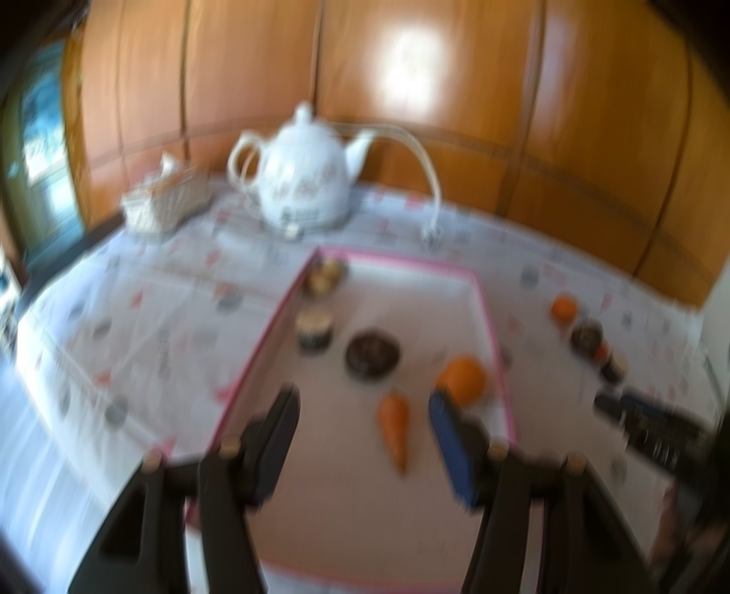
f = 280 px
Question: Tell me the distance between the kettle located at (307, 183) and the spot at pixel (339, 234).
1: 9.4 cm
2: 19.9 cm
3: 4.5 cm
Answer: 1

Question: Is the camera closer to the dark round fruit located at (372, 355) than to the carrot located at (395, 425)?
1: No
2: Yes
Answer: 1

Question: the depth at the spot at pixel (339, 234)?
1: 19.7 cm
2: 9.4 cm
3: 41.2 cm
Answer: 3

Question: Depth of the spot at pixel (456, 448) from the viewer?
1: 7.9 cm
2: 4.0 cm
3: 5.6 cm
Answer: 1

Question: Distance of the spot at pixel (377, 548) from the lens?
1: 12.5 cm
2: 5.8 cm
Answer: 1

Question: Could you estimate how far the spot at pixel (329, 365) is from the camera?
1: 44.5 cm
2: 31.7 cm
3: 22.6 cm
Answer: 3

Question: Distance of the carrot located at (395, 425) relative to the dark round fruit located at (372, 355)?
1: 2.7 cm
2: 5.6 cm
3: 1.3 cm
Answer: 2

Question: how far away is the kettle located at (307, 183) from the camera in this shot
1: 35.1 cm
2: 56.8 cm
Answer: 1

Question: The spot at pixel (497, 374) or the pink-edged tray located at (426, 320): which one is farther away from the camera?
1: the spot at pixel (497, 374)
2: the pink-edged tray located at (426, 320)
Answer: 2

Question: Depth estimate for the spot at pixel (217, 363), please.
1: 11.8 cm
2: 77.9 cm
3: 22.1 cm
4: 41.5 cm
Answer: 3

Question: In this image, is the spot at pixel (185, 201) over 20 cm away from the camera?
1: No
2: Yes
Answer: 2

